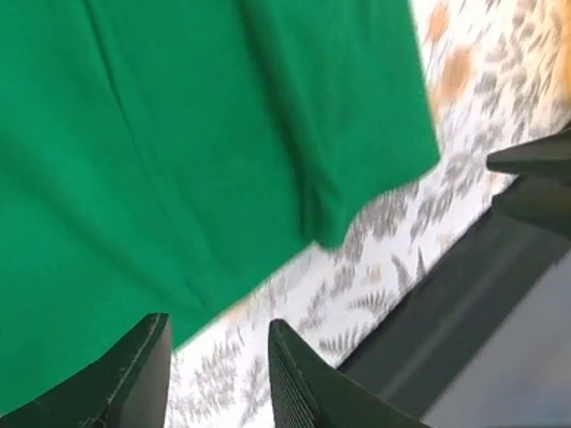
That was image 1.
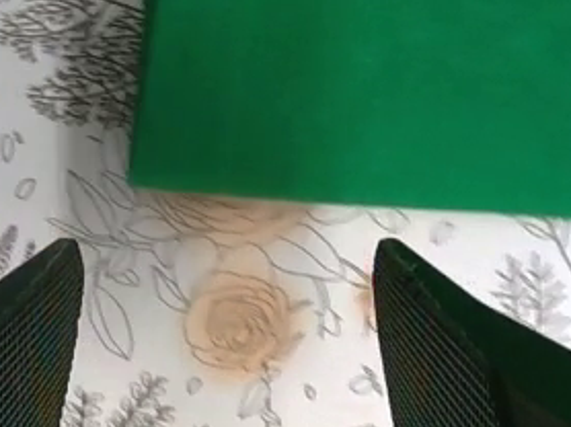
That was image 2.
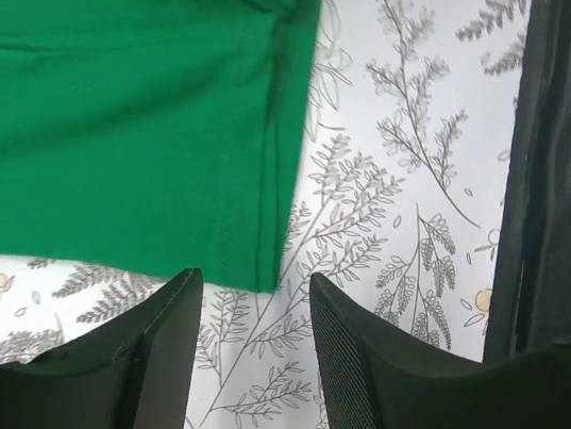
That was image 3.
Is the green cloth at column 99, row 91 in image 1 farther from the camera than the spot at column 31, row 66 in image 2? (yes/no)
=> yes
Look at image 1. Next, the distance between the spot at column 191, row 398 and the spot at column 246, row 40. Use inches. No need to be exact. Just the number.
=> 7
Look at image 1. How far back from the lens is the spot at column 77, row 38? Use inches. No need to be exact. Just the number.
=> 8
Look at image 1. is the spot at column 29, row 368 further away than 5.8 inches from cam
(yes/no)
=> yes
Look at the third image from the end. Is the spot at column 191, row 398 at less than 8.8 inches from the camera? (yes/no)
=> no
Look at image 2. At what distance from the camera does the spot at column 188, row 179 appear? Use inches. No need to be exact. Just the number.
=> 7
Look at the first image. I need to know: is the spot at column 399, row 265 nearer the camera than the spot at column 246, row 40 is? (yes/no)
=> no
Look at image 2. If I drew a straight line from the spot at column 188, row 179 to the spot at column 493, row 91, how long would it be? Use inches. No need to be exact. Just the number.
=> 3
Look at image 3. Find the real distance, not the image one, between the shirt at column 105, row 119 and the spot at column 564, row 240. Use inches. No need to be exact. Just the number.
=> 9
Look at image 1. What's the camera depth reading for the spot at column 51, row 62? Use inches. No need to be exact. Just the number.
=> 7
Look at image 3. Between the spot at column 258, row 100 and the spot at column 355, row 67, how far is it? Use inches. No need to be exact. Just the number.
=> 2
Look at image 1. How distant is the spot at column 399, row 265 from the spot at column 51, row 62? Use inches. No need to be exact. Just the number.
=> 10
